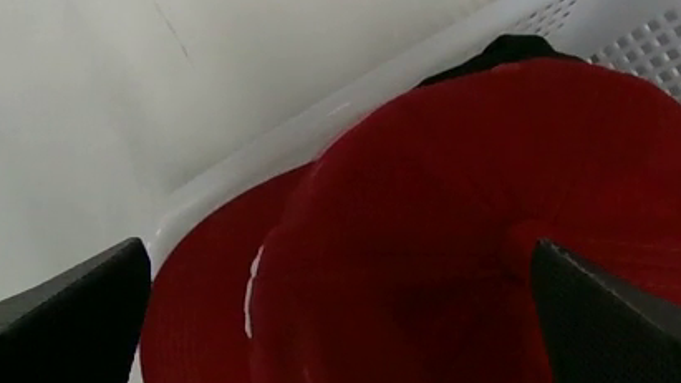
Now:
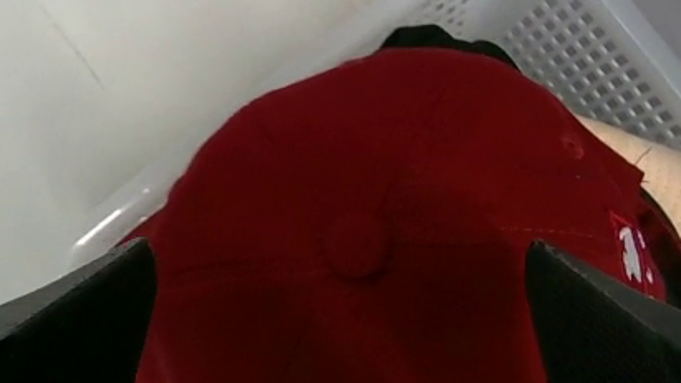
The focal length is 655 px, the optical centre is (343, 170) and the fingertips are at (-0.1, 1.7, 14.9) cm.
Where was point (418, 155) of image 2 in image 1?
[589, 167]
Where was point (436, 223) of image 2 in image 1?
[608, 236]
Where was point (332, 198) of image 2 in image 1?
[503, 200]
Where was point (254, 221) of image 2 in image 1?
[423, 214]
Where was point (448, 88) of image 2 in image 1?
[612, 104]
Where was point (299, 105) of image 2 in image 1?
[458, 105]
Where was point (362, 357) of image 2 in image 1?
[527, 359]
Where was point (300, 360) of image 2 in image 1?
[464, 356]
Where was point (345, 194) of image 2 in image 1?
[517, 198]
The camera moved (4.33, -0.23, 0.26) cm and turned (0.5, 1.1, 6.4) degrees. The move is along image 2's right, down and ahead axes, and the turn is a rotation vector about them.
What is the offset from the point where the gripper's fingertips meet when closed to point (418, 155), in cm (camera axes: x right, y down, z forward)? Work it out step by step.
Match in image 1: (589, 167)
Lens distortion: small
Without the rotation = (589, 167) rotated by (-0.5, -1.1, -6.4) degrees = (573, 146)
Parallax in x = 573 − 418 = 155 px
Pixels from centre = 573 − 343 = 230 px
Depth = (focal length × move right − pixels from centre × move ahead) / parallax = (655 × 4.33 − 230 × 0.26) / 155 = (2836.15 − 59.8) / 155 = 2776.35 / 155 = 17.9 cm
Right of the camera = (x − centre x) × depth / focal length = (418 − 343) × 17.9 / 655 = 2.0 cm
Down from the camera = (y − centre y) × depth / focal length = (155 − 170) × 17.9 / 655 = -0.4 cm
From the fingertips = (right, down, depth) − fingertips = (2.0, -0.4, 17.9) − (-0.1, 1.7, 14.9) = (2.1, -2.1, 3.0) cm
Between the fingers? no
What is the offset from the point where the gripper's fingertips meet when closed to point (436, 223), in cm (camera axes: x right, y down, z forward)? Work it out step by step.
Match in image 1: (608, 236)
Lens distortion: small
Without the rotation = (608, 236) rotated by (-0.5, -1.1, -6.4) degrees = (600, 212)
Parallax in x = 600 − 436 = 164 px
Pixels from centre = 600 − 343 = 257 px
Depth = (focal length × move right − pixels from centre × move ahead) / parallax = (655 × 4.33 − 257 × 0.26) / 164 = (2836.15 − 66.82) / 164 = 2769.33 / 164 = 16.9 cm
Right of the camera = (x − centre x) × depth / focal length = (436 − 343) × 16.9 / 655 = 2.4 cm
Down from the camera = (y − centre y) × depth / focal length = (223 − 170) × 16.9 / 655 = 1.4 cm
From the fingertips = (right, down, depth) − fingertips = (2.4, 1.4, 16.9) − (-0.1, 1.7, 14.9) = (2.5, -0.3, 2.0) cm
Between the fingers? maybe
